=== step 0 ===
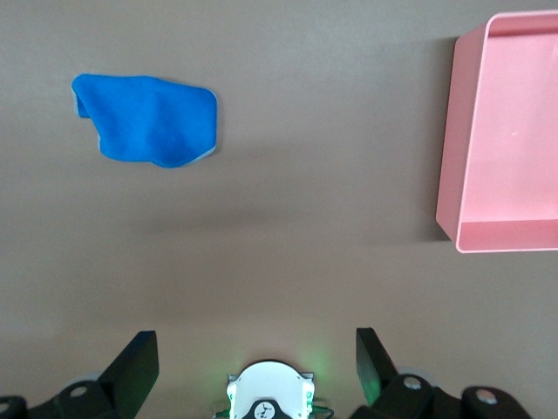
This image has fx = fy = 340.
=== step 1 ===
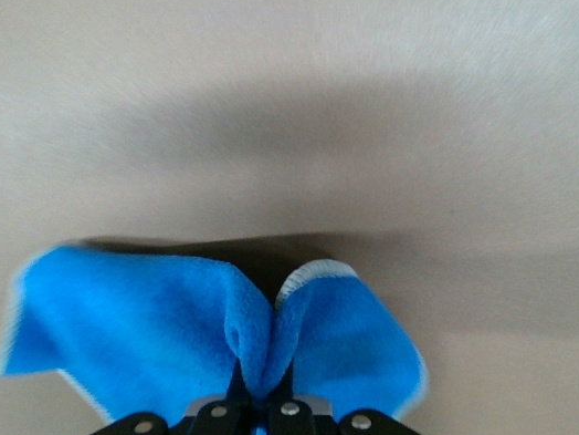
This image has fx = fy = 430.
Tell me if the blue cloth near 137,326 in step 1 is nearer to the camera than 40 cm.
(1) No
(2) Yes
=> 2
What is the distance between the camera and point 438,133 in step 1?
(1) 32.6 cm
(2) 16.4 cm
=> 2
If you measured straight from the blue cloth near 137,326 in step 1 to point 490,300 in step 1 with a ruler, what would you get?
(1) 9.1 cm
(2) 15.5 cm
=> 2
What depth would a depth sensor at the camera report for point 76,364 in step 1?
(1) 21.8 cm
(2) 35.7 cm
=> 1
